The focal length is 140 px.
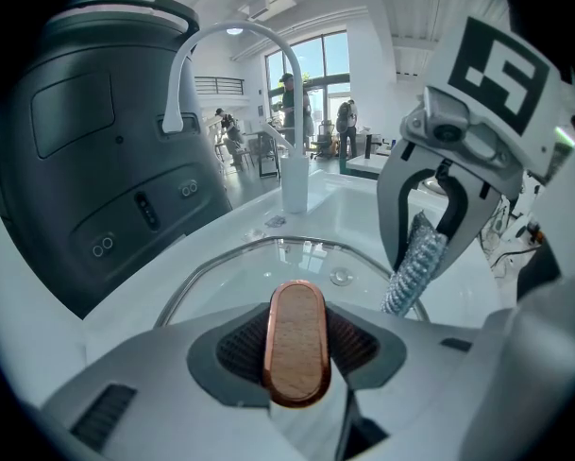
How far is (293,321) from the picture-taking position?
8.9cm

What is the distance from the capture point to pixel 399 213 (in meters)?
0.098

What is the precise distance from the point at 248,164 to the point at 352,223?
372.7cm

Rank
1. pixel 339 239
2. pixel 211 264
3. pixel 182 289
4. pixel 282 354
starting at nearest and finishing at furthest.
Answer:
pixel 282 354 → pixel 182 289 → pixel 211 264 → pixel 339 239

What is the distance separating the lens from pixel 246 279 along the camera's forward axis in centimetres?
17.9

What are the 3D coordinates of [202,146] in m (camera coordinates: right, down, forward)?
(-0.240, -0.232, 0.330)

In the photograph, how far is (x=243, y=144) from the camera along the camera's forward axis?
331.6cm

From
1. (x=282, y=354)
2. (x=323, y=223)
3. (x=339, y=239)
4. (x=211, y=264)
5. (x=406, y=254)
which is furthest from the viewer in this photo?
(x=323, y=223)

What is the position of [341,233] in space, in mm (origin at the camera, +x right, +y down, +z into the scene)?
(98, 6, 246)

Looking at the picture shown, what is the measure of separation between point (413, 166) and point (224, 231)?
0.267 m

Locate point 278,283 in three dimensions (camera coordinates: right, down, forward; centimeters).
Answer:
(-1.2, 6.8, 17.5)

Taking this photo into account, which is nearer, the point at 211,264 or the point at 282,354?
the point at 282,354

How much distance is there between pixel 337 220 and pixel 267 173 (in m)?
2.637

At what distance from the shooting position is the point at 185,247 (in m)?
0.197

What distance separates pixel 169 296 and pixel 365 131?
4699mm

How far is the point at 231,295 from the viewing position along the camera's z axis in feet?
0.527

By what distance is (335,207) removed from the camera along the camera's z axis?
0.318 metres

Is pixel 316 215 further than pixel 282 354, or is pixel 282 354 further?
pixel 316 215

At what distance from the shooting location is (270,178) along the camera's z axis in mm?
2538

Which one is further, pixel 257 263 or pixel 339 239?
pixel 339 239

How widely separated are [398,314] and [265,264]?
165mm

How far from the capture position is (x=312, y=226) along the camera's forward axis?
10.51 inches

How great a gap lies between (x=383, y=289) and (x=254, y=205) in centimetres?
27.3
